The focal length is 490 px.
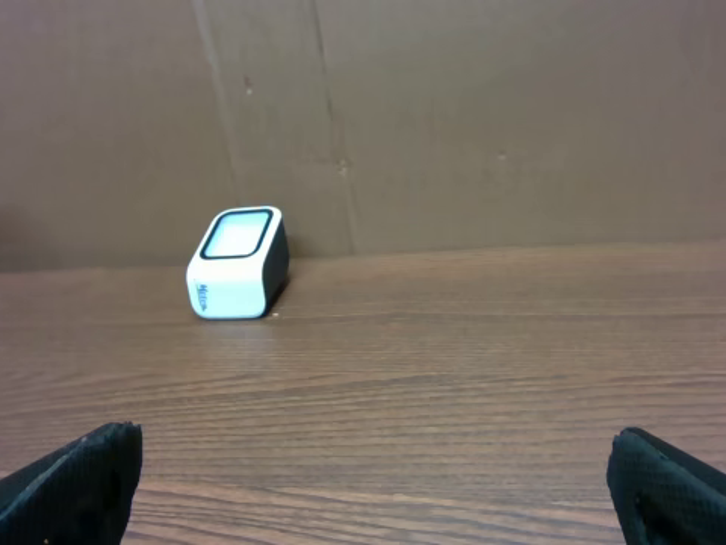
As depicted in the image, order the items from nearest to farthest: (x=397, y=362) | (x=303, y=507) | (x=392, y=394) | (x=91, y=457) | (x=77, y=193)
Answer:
(x=91, y=457) → (x=303, y=507) → (x=392, y=394) → (x=397, y=362) → (x=77, y=193)

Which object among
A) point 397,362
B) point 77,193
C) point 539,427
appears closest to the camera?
point 539,427

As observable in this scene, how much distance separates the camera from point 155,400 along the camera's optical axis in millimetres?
431

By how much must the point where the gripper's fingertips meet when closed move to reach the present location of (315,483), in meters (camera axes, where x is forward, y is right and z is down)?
(0.229, -0.034, 0.105)

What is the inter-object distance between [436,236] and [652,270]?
0.246m

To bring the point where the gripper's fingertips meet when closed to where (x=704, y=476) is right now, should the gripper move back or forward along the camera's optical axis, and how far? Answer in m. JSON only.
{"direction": "back", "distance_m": 0.025}

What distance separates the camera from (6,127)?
693 millimetres

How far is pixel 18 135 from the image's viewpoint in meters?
0.694

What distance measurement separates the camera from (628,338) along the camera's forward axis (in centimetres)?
41.1

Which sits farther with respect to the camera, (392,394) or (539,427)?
(392,394)

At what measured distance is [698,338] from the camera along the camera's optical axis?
1.305 feet

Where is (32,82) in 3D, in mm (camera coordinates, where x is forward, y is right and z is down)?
(653, -436, -251)

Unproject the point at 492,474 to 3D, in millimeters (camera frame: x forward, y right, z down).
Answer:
(308, 82, 128)

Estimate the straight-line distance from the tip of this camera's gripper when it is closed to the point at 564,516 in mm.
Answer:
236

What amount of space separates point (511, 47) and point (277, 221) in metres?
0.317

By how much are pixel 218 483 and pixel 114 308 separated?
36.5 centimetres

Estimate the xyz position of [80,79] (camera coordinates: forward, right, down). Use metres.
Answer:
(0.637, -0.363, -0.249)

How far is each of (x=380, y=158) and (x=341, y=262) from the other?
0.143 metres

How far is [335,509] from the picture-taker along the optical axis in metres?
0.303

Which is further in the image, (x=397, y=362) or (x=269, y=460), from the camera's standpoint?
(x=397, y=362)

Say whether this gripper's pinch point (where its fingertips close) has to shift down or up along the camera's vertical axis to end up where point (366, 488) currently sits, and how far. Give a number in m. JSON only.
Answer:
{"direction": "down", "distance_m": 0.103}

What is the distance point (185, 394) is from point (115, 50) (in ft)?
1.461

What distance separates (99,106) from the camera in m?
0.648

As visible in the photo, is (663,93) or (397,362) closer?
(397,362)

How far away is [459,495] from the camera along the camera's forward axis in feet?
0.979

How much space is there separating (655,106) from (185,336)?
55.5 cm

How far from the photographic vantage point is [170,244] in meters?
0.718
